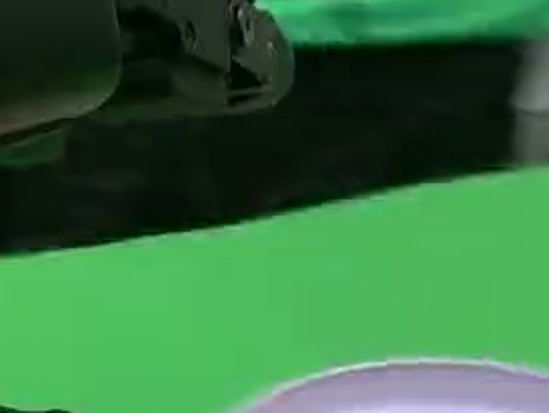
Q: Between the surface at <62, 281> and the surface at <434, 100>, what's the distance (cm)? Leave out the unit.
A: 55
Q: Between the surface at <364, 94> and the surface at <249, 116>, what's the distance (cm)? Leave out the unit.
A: 13
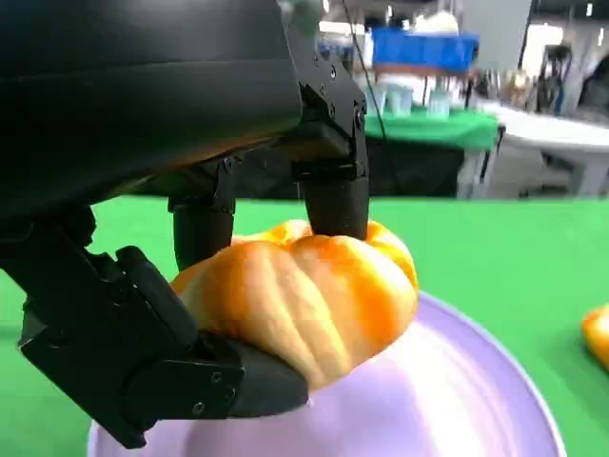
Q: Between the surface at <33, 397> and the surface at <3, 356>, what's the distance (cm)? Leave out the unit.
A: 5
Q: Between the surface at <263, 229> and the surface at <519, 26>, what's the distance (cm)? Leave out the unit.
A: 108
